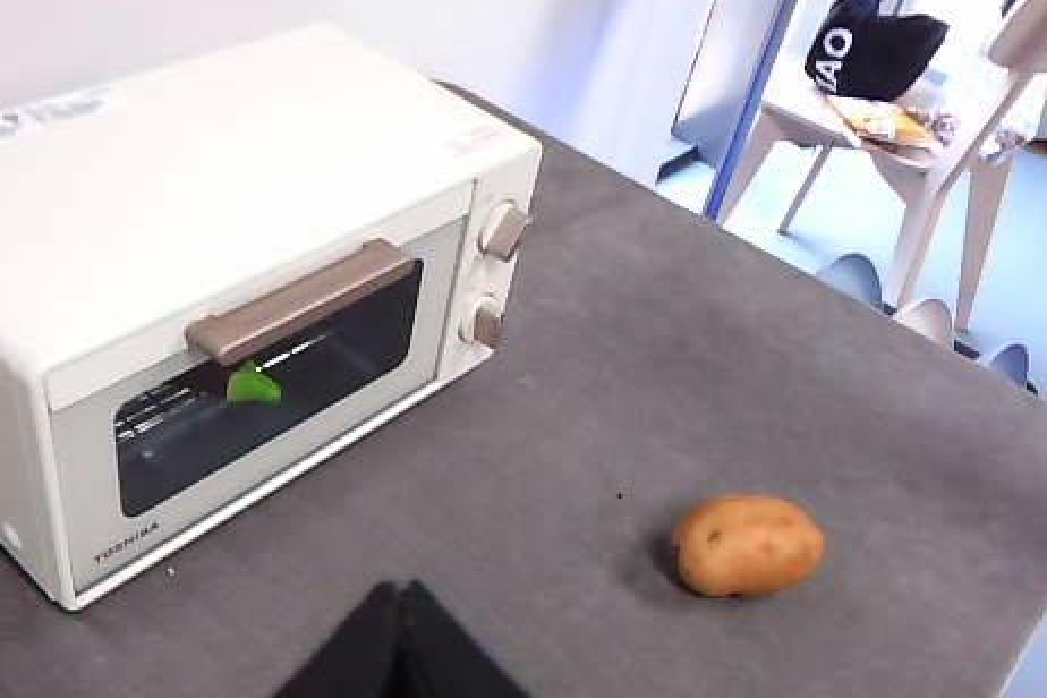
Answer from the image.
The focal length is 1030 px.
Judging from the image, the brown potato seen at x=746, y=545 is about 92 millimetres long.
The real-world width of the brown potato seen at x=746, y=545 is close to 64 millimetres.
